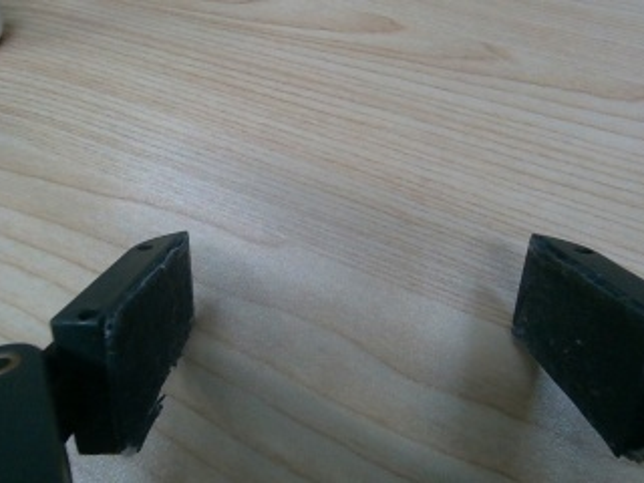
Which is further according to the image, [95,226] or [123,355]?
[95,226]

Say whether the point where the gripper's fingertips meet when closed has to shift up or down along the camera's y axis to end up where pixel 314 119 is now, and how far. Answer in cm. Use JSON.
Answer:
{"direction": "up", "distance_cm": 4.4}

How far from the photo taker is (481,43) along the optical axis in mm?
151

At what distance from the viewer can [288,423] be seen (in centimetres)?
9.4

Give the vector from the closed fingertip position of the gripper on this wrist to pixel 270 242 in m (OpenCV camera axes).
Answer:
(-0.019, -0.006, 0.002)

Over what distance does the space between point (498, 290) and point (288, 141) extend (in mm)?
71

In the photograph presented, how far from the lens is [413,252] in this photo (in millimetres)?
114

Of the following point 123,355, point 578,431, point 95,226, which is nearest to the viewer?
point 123,355

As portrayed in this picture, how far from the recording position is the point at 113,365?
60 mm

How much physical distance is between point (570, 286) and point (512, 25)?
0.120 metres

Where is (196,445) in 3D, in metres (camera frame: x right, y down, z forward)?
(-0.027, 0.043, 0.092)

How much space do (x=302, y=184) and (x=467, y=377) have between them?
0.213 ft

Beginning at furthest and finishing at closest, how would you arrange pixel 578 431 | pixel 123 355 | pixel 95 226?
pixel 95 226
pixel 578 431
pixel 123 355

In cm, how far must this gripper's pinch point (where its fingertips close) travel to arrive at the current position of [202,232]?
3.9

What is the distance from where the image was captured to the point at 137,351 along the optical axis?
0.068 metres

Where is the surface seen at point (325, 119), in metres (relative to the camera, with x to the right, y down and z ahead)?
(0.001, -0.037, 0.134)

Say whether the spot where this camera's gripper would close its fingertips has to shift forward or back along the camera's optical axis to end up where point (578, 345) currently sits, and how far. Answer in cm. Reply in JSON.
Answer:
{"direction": "back", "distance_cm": 4.0}

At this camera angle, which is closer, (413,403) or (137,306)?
(137,306)

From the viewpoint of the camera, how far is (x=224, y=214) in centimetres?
11.8

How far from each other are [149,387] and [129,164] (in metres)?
0.076

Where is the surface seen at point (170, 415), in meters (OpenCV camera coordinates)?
(-0.033, 0.038, 0.094)

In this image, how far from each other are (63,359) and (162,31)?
0.428 ft

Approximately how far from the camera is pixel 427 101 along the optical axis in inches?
5.44

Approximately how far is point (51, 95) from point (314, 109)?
0.277 ft

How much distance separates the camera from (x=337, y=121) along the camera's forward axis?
0.134 m

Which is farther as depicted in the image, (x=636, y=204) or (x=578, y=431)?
(x=636, y=204)

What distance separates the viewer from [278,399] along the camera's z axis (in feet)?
0.317
